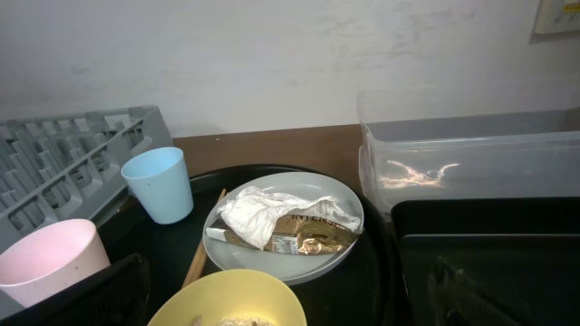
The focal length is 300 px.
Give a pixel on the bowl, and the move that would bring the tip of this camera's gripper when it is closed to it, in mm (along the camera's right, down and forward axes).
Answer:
(227,299), offset (-52, 84, 158)

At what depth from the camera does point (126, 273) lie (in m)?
0.082

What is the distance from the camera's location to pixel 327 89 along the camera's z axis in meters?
0.591

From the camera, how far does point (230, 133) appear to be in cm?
66.7

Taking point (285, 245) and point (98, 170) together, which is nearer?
point (285, 245)

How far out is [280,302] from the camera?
0.241 m

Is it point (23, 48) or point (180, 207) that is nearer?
point (180, 207)

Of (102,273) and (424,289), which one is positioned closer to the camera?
(102,273)

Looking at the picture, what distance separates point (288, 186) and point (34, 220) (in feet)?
0.994

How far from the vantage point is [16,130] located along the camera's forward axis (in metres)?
0.615

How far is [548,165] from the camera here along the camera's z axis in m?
0.289

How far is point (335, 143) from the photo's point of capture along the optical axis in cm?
55.5

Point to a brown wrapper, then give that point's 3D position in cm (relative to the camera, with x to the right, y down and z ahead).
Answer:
(312, 233), at (2.6, 7.5, 31.0)

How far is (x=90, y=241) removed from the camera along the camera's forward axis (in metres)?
0.252

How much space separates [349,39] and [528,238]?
1.343ft

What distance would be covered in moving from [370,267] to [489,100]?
470 millimetres

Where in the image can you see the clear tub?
(471,155)

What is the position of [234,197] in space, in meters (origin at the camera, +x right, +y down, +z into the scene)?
(-0.073, 0.049, 0.402)

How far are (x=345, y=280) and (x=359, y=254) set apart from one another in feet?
0.122

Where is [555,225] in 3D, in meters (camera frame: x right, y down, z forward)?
(0.274, 0.064, 0.297)
